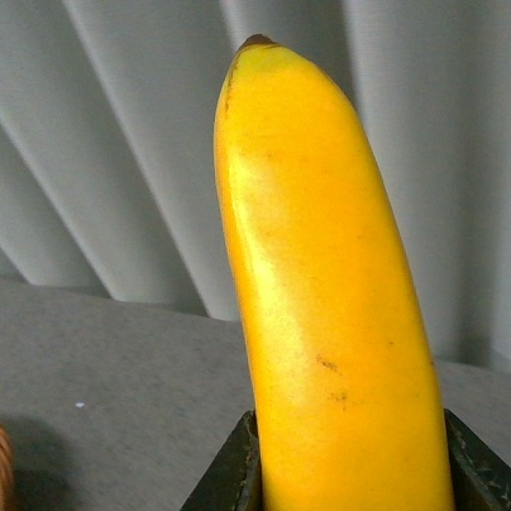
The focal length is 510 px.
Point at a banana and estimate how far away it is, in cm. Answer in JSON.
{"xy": [324, 356], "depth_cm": 7.7}
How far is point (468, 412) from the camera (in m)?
0.372
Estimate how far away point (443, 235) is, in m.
0.355
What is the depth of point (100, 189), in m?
0.477
